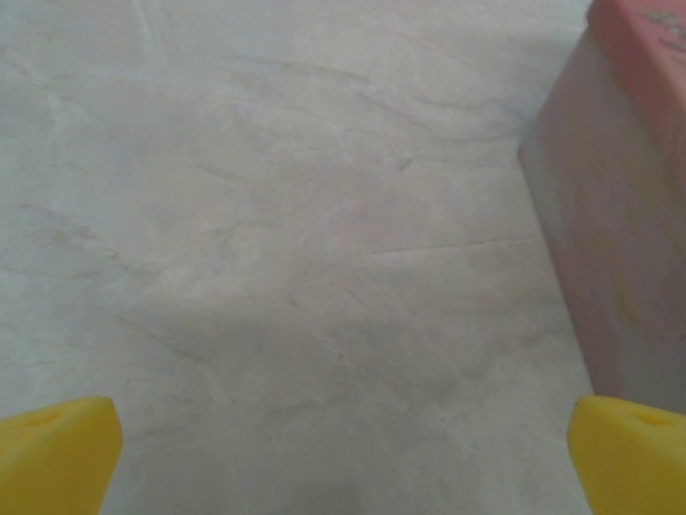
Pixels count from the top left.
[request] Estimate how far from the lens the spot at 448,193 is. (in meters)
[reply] 0.210 m
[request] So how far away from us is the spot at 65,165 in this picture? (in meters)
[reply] 0.206 m
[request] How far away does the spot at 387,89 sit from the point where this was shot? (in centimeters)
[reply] 24.3 cm
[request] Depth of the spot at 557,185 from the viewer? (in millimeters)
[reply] 189 mm
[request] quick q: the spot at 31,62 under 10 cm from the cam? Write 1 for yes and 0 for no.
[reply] 0
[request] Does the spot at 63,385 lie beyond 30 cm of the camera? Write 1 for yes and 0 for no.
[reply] 0
